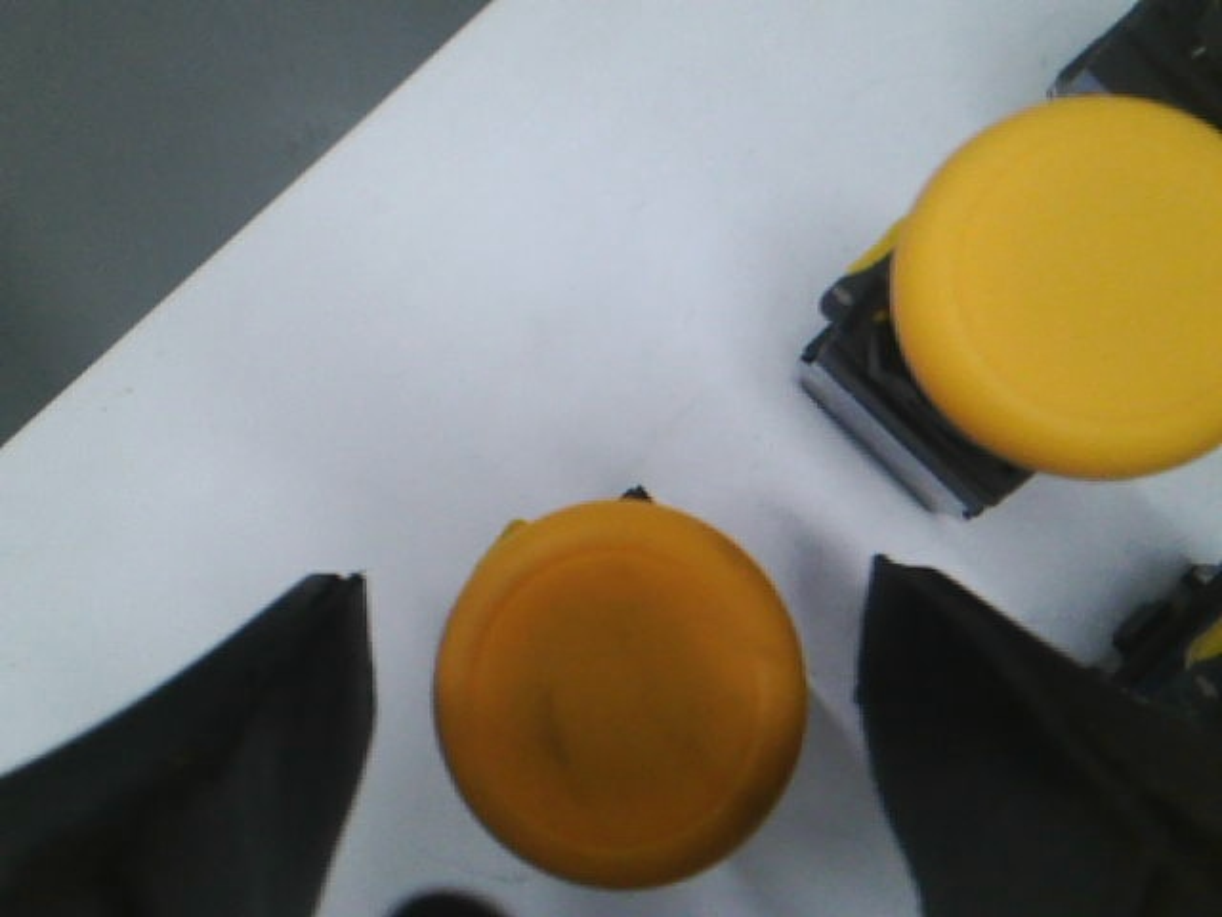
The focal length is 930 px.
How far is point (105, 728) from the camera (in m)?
0.076
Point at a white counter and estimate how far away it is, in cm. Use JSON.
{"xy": [575, 287], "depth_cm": 17.4}
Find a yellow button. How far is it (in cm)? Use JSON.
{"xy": [621, 690], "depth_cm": 9.3}
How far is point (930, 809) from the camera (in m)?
0.101
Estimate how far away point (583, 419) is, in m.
0.170
